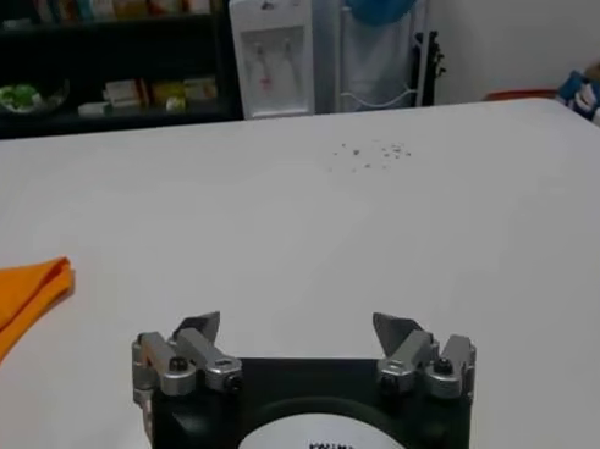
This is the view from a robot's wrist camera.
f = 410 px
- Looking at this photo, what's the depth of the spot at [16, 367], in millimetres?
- 297 millimetres.
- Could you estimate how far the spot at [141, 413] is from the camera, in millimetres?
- 264 millimetres.
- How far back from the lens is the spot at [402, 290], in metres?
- 0.344 metres.
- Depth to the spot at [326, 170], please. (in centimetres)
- 52.4 centimetres.
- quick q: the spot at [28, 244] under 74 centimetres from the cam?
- Yep.
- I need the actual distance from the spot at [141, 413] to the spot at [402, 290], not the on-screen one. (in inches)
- 8.7 inches.
